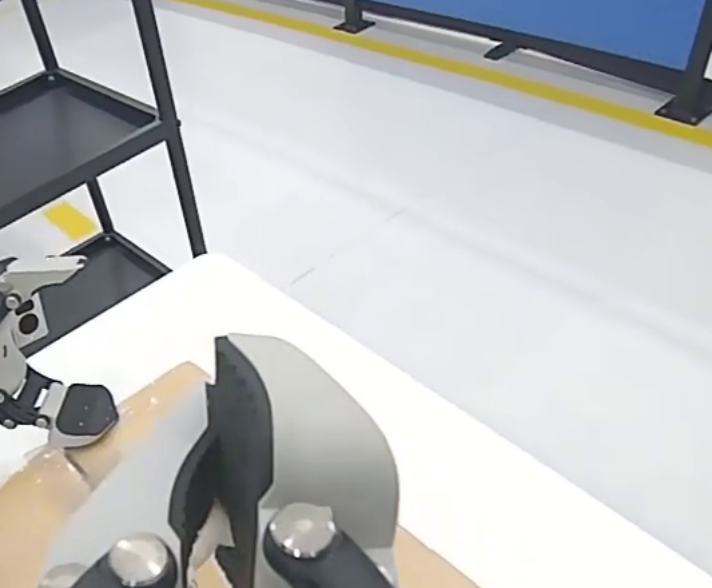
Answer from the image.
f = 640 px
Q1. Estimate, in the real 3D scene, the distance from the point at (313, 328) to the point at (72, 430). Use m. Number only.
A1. 0.34

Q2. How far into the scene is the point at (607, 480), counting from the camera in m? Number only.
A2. 1.24

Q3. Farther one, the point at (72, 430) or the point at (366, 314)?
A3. point at (366, 314)

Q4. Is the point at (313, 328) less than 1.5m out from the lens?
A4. yep

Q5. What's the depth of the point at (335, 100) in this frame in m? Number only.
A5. 2.42

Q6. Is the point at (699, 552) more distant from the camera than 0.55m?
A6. yep

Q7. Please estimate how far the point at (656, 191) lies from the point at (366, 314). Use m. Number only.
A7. 0.94

